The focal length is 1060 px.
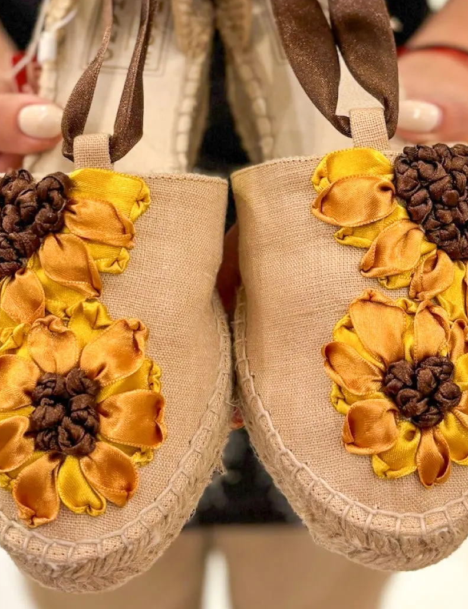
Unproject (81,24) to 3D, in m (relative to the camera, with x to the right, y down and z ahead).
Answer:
(-0.06, -0.12, 0.43)

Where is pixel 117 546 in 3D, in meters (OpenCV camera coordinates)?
(-0.04, 0.08, 0.37)

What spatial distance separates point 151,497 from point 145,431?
0.02 m

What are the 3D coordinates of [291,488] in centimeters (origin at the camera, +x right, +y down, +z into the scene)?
(2, 6, 39)

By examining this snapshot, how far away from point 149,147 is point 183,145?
1cm

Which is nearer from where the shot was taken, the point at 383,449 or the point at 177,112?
the point at 383,449

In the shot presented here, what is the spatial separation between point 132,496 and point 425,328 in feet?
0.38

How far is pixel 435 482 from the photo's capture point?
374 mm

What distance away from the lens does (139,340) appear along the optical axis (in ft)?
1.21

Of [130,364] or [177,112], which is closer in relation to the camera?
[130,364]

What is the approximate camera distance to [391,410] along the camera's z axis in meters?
0.37

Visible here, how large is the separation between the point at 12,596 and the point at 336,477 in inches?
33.9

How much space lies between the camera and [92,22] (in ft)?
1.43

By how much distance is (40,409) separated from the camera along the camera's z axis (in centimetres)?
36

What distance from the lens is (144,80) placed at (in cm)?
43

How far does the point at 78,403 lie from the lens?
1.18 ft

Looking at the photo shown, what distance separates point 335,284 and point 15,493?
0.43 feet

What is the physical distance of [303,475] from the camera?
378 mm

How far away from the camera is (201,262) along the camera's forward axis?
0.39 meters

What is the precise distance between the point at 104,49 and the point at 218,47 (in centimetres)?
13
